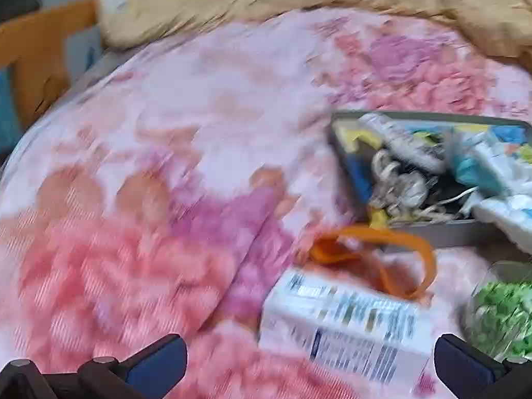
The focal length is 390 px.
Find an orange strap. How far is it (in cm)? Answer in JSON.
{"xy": [327, 251], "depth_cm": 31.7}
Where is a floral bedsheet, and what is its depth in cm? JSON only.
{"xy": [156, 205], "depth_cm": 26.5}
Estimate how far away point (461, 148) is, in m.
0.330
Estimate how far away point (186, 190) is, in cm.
29.4
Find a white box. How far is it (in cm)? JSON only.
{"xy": [367, 332], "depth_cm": 23.6}
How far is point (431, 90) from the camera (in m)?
0.603
